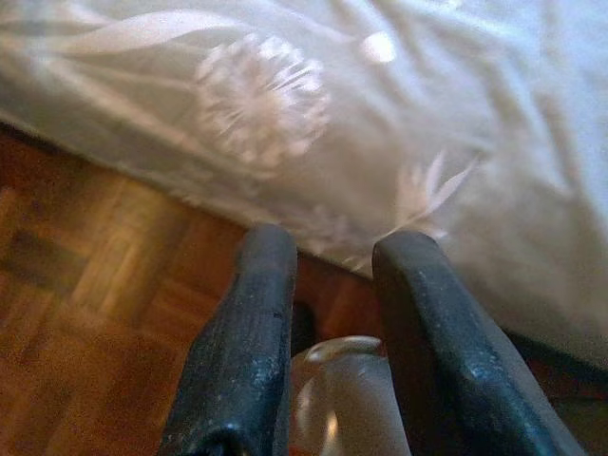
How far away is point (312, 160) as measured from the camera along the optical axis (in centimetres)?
25.4

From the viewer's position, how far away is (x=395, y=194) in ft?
0.833

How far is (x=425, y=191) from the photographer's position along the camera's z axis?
0.251 meters

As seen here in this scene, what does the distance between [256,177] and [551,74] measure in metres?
0.208

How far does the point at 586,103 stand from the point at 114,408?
2.418 ft

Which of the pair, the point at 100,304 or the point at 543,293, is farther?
the point at 100,304

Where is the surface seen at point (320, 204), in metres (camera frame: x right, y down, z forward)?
(0.013, -0.017, 0.274)

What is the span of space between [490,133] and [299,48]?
0.133 metres

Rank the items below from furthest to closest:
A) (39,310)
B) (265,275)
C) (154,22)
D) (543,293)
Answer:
(39,310) > (543,293) > (154,22) > (265,275)

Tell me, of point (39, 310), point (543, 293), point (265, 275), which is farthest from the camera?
point (39, 310)

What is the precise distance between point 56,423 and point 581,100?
0.808 m

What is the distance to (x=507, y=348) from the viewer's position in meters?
0.061

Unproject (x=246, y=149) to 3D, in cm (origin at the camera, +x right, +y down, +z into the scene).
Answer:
(-3.8, -5.3, 25.9)

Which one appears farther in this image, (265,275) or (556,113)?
(556,113)

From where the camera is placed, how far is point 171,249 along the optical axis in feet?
2.142

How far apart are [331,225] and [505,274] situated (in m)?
0.132

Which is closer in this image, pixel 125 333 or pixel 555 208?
pixel 555 208

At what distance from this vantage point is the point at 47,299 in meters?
0.640

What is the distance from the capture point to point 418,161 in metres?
0.247

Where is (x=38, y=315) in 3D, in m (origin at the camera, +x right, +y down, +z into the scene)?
(-0.438, 0.145, 0.638)

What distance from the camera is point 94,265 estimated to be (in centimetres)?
64.6

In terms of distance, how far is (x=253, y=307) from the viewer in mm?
67

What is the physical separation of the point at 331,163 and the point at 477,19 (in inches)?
5.26
